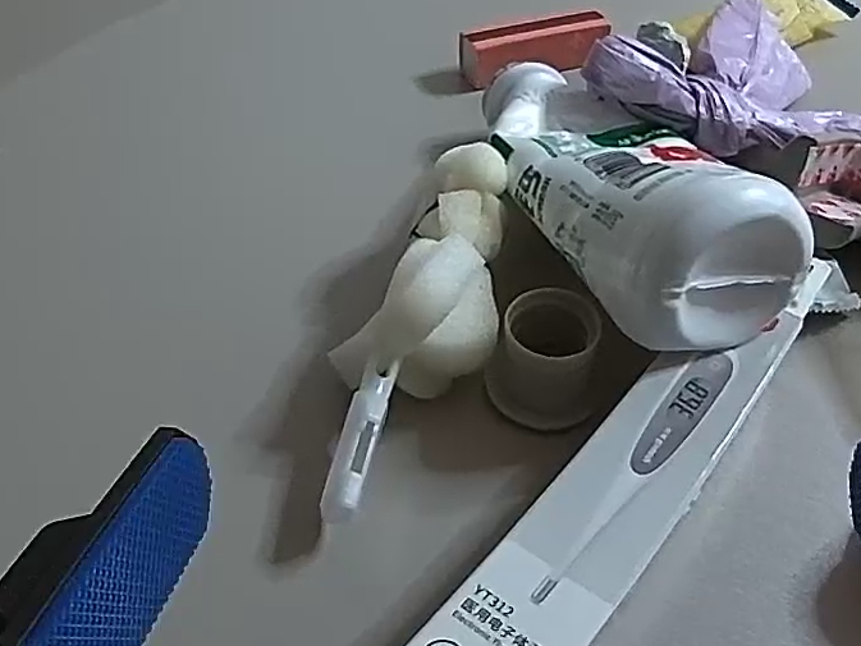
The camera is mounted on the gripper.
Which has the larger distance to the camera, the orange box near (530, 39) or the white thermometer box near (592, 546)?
The orange box.

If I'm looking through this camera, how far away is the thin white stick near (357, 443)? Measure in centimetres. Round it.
About 18 centimetres.

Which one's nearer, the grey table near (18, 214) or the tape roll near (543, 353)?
The tape roll.

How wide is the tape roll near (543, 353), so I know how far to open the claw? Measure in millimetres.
About 25 millimetres.

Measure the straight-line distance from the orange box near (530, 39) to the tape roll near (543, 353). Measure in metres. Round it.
About 0.17 metres.

